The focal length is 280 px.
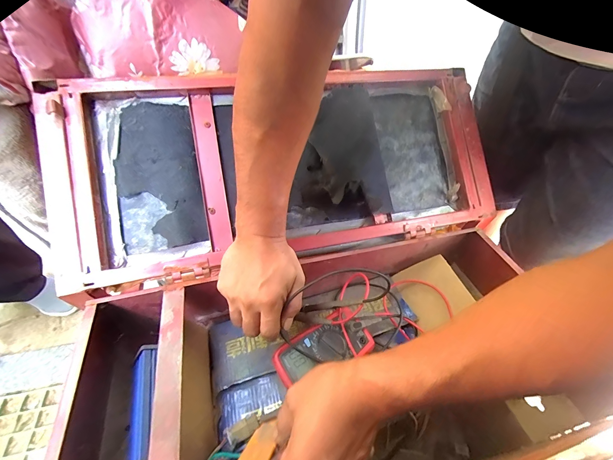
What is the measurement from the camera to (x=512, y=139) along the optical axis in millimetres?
500

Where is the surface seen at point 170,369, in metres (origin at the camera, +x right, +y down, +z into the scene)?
(-0.142, 0.145, 0.290)

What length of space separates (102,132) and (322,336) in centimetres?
40.6

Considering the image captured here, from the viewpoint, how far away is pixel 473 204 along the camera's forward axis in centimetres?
47.2

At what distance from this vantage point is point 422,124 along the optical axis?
0.495 metres

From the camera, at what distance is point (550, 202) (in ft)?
1.455

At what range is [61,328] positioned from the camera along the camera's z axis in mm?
817

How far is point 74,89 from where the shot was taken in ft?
1.176

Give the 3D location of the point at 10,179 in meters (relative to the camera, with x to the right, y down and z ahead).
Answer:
(-0.463, -0.079, 0.436)

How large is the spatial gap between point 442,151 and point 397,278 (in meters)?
0.238

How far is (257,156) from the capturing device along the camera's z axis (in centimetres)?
27.7

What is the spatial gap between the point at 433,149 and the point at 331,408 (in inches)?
17.26

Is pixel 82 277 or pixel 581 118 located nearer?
pixel 82 277

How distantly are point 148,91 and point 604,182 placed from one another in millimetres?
650

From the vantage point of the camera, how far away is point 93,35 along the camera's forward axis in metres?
0.370

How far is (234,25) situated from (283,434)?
52.1 cm

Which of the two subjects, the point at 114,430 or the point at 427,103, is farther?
the point at 427,103

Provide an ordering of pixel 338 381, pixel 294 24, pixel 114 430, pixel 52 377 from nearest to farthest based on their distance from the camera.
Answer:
pixel 294 24, pixel 338 381, pixel 114 430, pixel 52 377

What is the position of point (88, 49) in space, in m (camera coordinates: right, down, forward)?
(-0.297, -0.246, 0.380)

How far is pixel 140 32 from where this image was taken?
36.4cm

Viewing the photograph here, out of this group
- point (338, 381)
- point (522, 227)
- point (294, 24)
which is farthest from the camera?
point (522, 227)

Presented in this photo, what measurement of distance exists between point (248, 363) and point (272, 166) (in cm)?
28.7

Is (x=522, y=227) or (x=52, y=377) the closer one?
(x=522, y=227)
